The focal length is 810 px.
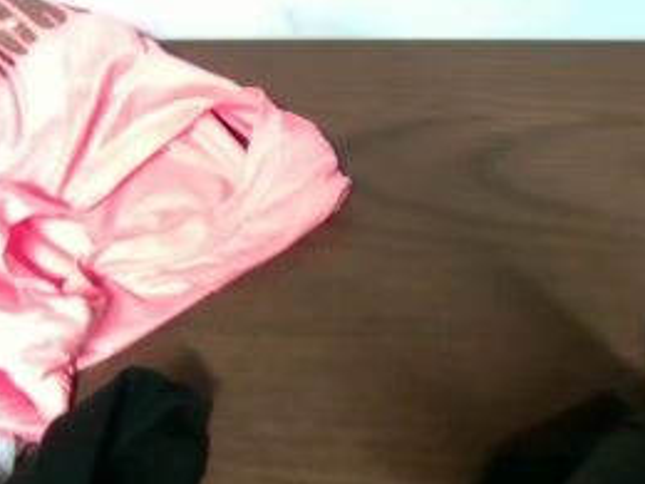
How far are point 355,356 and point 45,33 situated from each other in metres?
0.255

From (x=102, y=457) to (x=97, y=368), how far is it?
9.3cm

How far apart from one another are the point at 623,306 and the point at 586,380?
0.047 metres

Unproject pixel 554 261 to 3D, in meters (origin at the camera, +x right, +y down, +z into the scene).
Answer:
(0.122, 0.010, 0.412)

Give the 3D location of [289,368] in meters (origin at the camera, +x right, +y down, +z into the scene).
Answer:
(-0.015, 0.063, 0.401)

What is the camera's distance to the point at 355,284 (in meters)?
0.422

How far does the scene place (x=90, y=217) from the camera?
1.490 feet

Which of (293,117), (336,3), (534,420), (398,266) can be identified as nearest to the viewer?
(534,420)

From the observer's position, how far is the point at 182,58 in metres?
0.532

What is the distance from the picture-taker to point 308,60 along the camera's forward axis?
518mm

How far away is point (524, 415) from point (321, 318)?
114mm

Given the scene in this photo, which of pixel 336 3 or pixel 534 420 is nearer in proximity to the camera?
pixel 534 420

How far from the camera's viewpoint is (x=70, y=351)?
0.400m

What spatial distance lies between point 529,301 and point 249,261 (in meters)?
0.147

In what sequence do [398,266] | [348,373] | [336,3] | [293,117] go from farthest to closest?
[336,3], [293,117], [398,266], [348,373]

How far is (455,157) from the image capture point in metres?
0.460

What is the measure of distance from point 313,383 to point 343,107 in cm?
17.8

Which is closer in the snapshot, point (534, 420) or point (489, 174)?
point (534, 420)

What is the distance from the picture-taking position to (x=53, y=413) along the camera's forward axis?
39.7cm

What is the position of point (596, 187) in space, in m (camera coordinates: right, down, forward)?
(0.152, -0.031, 0.435)

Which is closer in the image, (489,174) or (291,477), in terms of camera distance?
(291,477)

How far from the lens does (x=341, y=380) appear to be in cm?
39.3

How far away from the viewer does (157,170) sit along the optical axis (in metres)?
0.472
